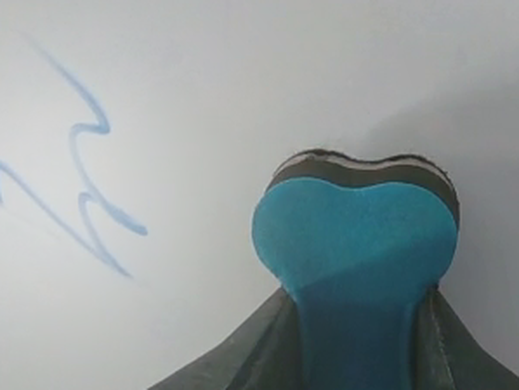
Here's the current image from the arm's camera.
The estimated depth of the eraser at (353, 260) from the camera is 12 centimetres.
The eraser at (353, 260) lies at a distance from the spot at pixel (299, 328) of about 2 centimetres.
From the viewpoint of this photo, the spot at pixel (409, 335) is 13 centimetres away.
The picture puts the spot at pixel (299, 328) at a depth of 13 centimetres.
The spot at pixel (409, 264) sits 12 centimetres from the camera.
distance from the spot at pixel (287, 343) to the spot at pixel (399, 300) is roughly 2 centimetres
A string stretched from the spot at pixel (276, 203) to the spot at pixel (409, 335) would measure 4 centimetres.
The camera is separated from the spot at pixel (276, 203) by 12 centimetres.
